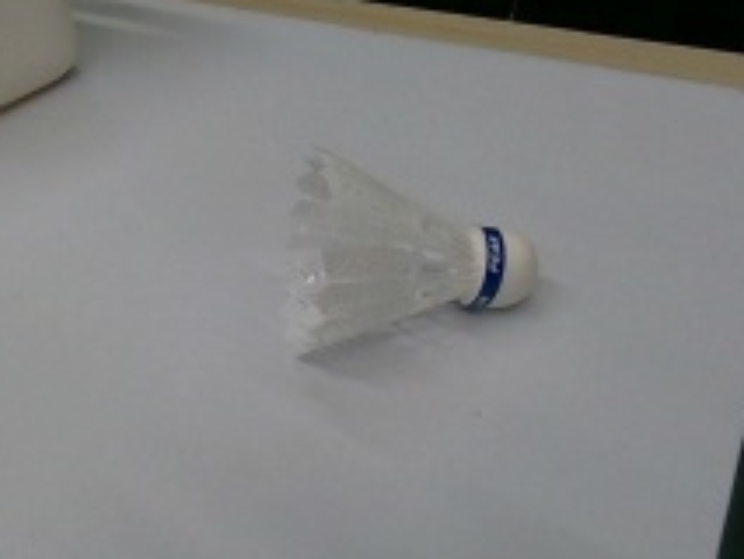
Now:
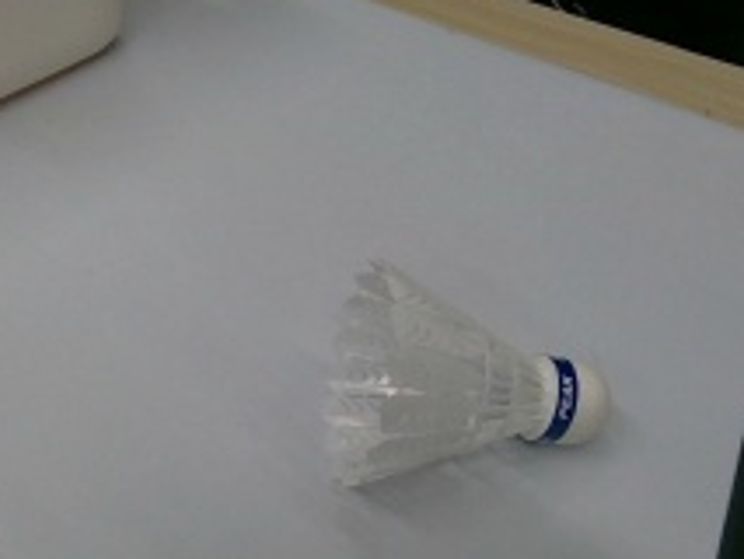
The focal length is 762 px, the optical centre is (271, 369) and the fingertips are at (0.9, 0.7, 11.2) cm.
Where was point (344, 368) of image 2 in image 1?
[295, 272]
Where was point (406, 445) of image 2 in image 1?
[353, 313]
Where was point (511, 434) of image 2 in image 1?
[450, 299]
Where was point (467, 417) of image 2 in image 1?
[406, 281]
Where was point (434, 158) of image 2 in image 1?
[370, 122]
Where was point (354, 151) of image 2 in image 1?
[297, 125]
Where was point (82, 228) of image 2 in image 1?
[53, 210]
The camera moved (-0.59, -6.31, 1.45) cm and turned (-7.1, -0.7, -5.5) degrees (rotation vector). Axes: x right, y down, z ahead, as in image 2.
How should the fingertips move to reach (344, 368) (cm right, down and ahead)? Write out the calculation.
In image 1: (295, 272)
Lens distortion: small
Corrected for the turn = (295, 272) rotated by (7.1, 0.7, 5.5) degrees = (319, 177)
Shift in y = 177 - 368 = -191 px
Pixels from centre = 177 - 369 = -192 px
Depth = (focal length * move down - pixels from centre * move ahead) / shift = (762 * (-6.31) - (-192) * 1.45) / (-191) = (-4808.22 - (-278.4)) / (-191) = -4529.82 / (-191) = 23.7 cm
Right of the camera = (x - centre x) * depth / focal length = (344 - 271) * 23.7 / 762 = 2.3 cm
Down from the camera = (y - centre y) * depth / focal length = (368 - 369) * 23.7 / 762 = 0.0 cm
From the fingertips = (right, down, depth) - fingertips = (2.3, 0.0, 23.7) - (0.9, 0.7, 11.2) = (1.4, -0.7, 12.5) cm
Would the fingertips close on that exact spot? no
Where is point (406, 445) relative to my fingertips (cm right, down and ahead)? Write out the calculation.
In image 1: (353, 313)
Lens distortion: small
Corrected for the turn = (353, 313) rotated by (7.1, 0.7, 5.5) degrees = (374, 225)
Shift in y = 225 - 445 = -220 px
Pixels from centre = 225 - 369 = -144 px
Depth = (focal length * move down - pixels from centre * move ahead) / shift = (762 * (-6.31) - (-144) * 1.45) / (-220) = (-4808.22 - (-208.8)) / (-220) = -4599.42 / (-220) = 20.9 cm
Right of the camera = (x - centre x) * depth / focal length = (406 - 271) * 20.9 / 762 = 3.7 cm
Down from the camera = (y - centre y) * depth / focal length = (445 - 369) * 20.9 / 762 = 2.1 cm
From the fingertips = (right, down, depth) - fingertips = (3.7, 2.1, 20.9) - (0.9, 0.7, 11.2) = (2.8, 1.4, 9.7) cm
Would the fingertips close on that exact spot? no
